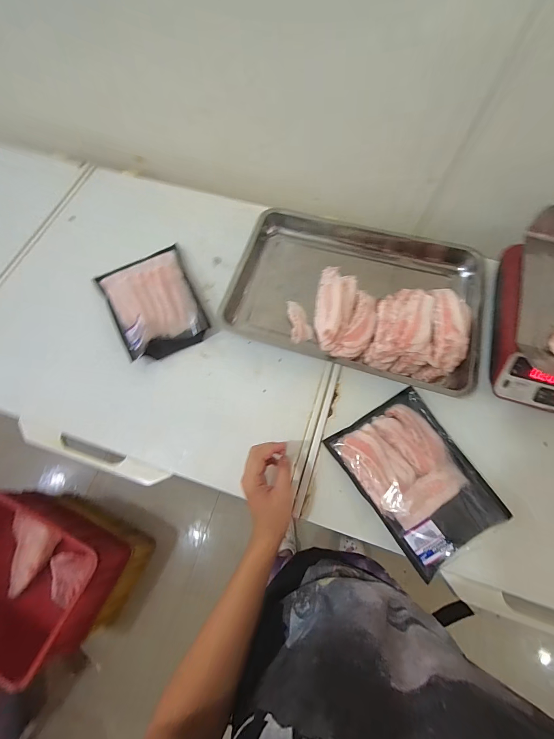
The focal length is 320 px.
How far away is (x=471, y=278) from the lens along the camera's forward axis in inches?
25.98

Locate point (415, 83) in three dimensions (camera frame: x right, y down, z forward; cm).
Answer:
(26.0, -53.6, 59.4)

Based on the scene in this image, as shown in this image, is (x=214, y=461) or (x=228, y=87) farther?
(x=228, y=87)

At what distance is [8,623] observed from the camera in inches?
43.76

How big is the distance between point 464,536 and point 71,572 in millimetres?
1241

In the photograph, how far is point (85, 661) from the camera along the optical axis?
1204mm

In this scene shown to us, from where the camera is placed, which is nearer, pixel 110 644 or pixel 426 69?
pixel 426 69

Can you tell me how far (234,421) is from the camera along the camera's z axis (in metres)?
0.590

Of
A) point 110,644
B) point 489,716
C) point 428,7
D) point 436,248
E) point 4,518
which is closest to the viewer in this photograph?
point 489,716

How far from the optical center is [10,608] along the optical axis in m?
1.114

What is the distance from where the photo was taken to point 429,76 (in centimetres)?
58.1

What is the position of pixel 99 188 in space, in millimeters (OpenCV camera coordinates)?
(-438, -448, 784)

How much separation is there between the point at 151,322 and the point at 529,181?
32.79 inches

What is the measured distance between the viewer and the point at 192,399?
1.937ft

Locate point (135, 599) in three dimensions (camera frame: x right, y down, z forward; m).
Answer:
(-0.588, 0.955, 1.318)

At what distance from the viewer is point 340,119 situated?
67.9 cm

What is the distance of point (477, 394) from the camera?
1.996 ft

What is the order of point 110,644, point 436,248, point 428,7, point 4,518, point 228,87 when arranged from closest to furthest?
1. point 428,7
2. point 228,87
3. point 436,248
4. point 4,518
5. point 110,644

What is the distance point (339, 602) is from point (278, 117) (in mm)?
902

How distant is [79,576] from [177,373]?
98.5 centimetres

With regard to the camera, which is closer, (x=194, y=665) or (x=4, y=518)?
(x=194, y=665)

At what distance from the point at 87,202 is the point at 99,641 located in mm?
1555

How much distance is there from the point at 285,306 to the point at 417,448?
368 mm
